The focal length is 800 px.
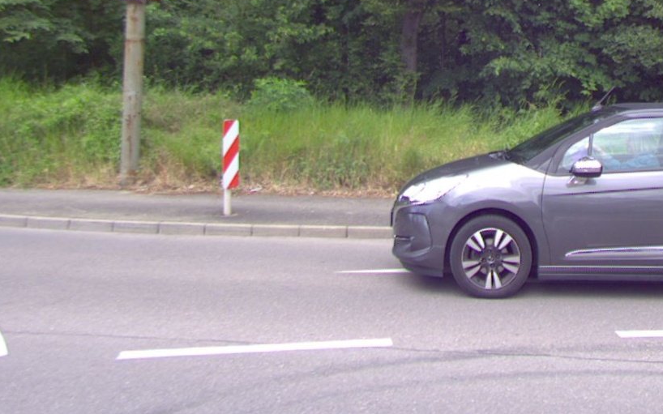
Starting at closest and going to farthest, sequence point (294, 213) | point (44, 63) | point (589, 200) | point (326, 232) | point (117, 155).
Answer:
point (589, 200)
point (326, 232)
point (294, 213)
point (117, 155)
point (44, 63)

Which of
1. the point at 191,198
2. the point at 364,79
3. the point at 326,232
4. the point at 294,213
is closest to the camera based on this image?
the point at 326,232

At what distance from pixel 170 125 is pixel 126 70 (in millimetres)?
4288

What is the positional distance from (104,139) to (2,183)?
1361 mm

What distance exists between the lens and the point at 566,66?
44.2ft

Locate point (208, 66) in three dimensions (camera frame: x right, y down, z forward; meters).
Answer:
(-2.41, -2.73, 16.70)

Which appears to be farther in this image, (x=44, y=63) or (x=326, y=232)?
(x=44, y=63)

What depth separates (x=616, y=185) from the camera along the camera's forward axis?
5762 millimetres

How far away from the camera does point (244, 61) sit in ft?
51.4

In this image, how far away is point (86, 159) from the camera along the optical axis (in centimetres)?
1180

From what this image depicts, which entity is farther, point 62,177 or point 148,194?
point 62,177

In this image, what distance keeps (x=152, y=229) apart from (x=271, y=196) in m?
1.74

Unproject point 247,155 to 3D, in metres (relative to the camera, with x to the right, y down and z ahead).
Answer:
(-1.12, -0.70, 11.50)

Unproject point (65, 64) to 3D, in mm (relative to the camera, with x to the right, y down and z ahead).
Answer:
(-5474, -2933, 17951)

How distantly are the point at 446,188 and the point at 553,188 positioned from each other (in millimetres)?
839

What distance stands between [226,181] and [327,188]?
1818 mm

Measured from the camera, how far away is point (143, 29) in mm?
16396

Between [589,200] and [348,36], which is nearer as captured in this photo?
[589,200]

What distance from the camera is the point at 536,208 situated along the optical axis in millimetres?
5853

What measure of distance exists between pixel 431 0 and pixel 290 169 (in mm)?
5207

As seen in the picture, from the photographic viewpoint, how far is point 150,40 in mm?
16003

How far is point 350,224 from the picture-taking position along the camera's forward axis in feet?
28.6

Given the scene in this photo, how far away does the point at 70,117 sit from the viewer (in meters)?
12.3
